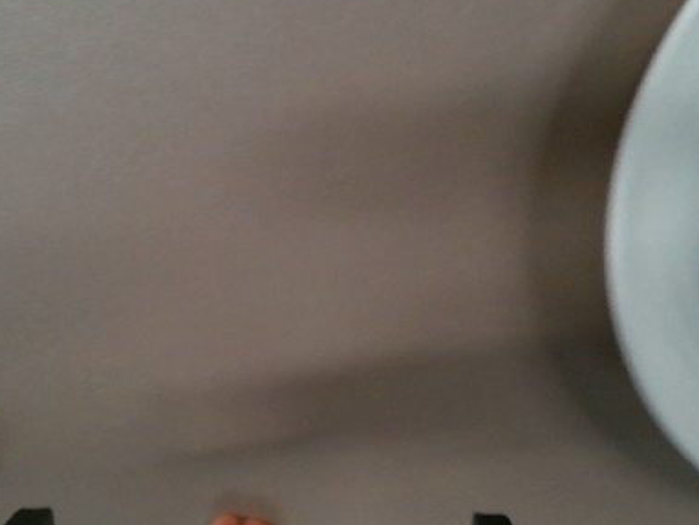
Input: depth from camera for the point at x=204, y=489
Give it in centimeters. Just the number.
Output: 23.1
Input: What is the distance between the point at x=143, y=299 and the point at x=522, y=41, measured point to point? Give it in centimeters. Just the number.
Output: 13.1
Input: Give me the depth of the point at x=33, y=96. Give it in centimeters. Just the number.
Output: 19.5
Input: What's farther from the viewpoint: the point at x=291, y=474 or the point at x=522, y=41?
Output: point at x=291, y=474
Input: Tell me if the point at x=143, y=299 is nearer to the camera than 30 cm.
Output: Yes
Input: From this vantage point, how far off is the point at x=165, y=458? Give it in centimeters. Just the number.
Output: 22.8
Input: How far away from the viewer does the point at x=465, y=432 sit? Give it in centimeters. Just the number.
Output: 22.4
